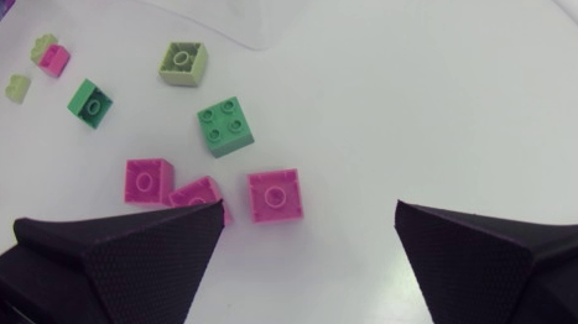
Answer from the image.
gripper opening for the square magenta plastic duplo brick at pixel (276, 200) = 0.031 meters
